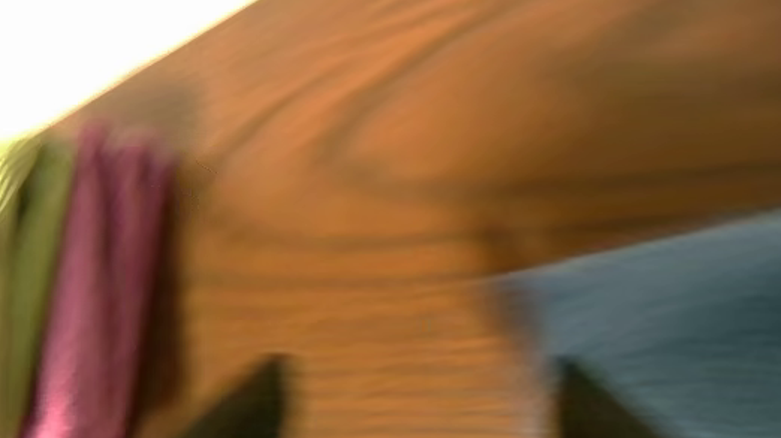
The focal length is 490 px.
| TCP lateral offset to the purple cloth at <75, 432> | 12.3 centimeters to the left |
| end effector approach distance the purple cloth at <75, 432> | 4.9 centimeters |
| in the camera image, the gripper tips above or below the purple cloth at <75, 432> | above |
